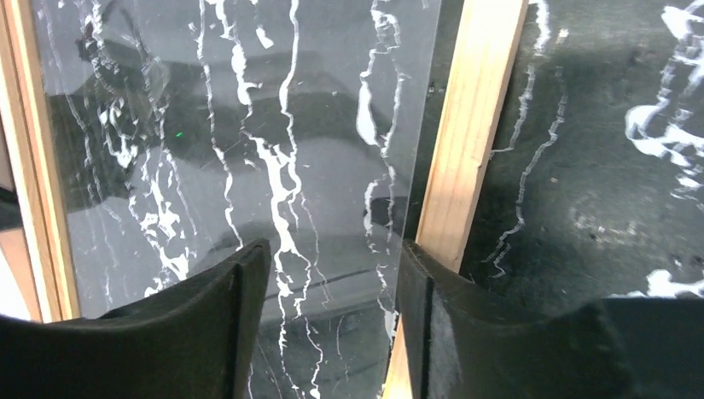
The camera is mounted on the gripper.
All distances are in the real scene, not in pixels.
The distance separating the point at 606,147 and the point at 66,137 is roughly 13.3 inches.
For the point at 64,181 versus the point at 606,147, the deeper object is the point at 64,181.
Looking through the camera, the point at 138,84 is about 8.8 inches away.
